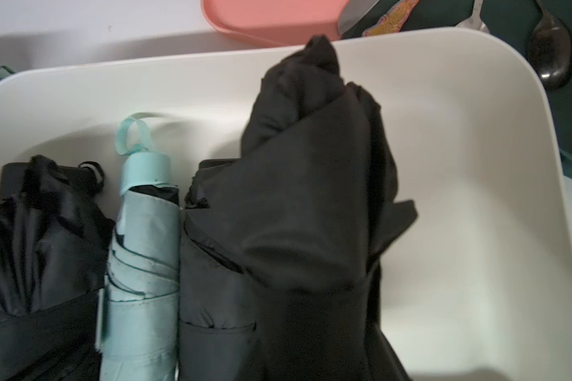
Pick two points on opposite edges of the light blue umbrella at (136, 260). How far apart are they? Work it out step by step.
Actual size ≈ 4.3 cm
Edge pixels: (108, 260), (178, 261)
Size in pixels = √((178 − 108)² + (261 − 260)²) = 70 px
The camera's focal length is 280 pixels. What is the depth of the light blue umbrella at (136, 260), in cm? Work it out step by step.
Depth = focal length × actual size ÷ size in pixels = 280 × 4.3 ÷ 70 = 17.2 cm
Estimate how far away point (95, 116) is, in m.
0.245
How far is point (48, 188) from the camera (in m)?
0.175
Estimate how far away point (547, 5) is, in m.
0.237
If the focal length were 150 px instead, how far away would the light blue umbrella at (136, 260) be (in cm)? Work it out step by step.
Depth = focal length × actual size ÷ size in pixels = 150 × 4.3 ÷ 70 = 9.2 cm
